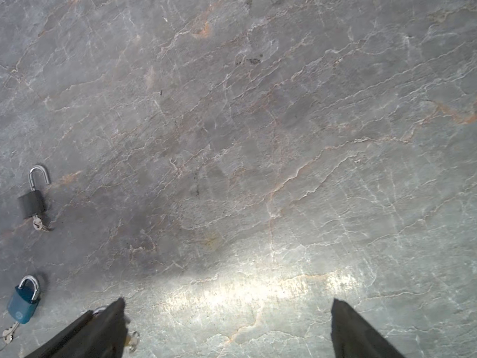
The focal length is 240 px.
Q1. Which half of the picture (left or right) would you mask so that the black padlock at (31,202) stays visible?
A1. Right.

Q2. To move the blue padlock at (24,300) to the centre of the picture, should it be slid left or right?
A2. Right.

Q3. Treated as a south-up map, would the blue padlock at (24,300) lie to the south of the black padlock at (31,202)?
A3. No.

